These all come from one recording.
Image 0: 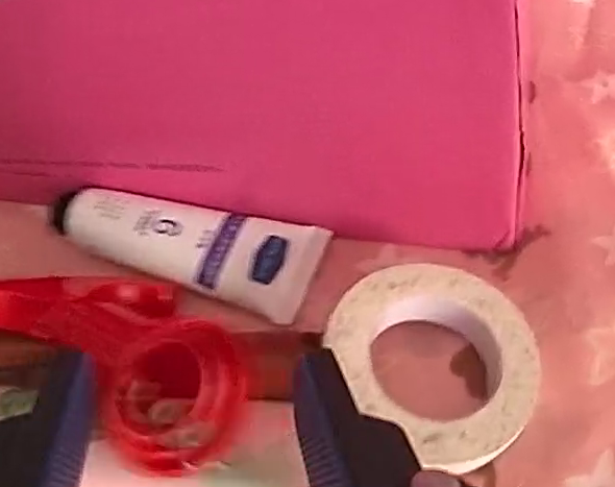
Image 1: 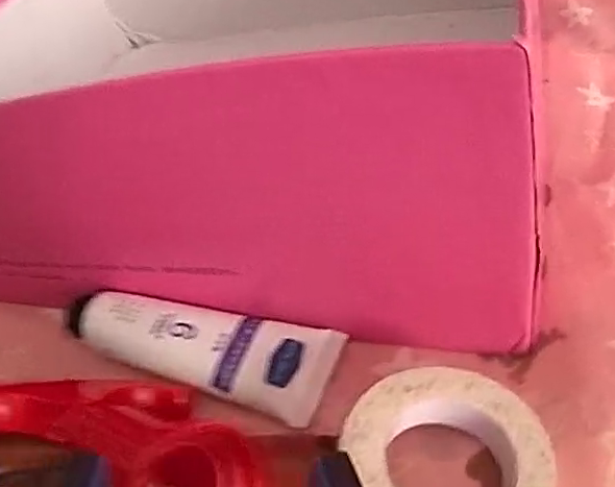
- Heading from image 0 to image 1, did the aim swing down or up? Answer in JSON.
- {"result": "up"}
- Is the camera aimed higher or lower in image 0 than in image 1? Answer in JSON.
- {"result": "lower"}
